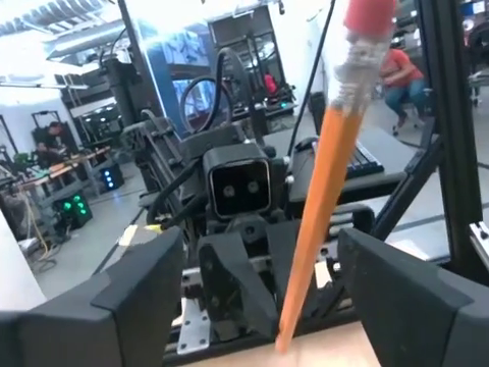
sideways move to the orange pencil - Right: 15 millimetres.
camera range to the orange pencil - 63 millimetres.
